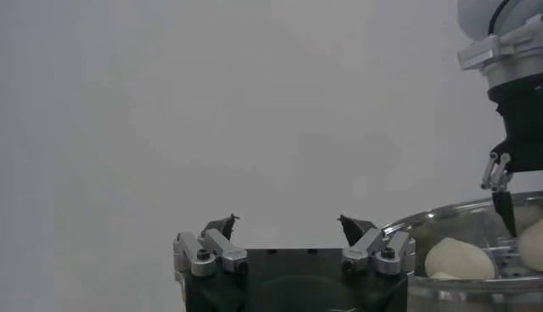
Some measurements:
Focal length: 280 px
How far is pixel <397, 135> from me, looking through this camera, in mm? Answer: About 629 mm.
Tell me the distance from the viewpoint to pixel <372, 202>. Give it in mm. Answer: Looks like 618 mm.
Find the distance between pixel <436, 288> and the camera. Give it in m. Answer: Roughly 0.215 m.
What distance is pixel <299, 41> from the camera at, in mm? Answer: Its depth is about 609 mm.
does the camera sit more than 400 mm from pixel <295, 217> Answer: Yes
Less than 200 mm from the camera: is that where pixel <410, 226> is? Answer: No
